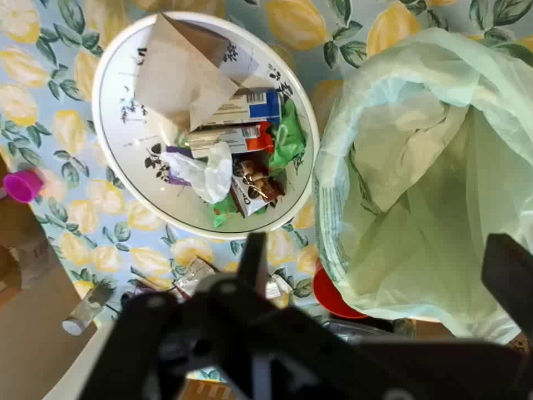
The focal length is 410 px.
Can you tell me which is farther away, the bin seen at 331,221 or the green wrapper seen at 287,138?
the green wrapper
Does the pink cup seen at 22,186 measure wider than 44 mm across? Write 1 for yes and 0 for no.
1
The brown wrapper seen at 256,186 is how far from the camera (mm)?
about 599 mm
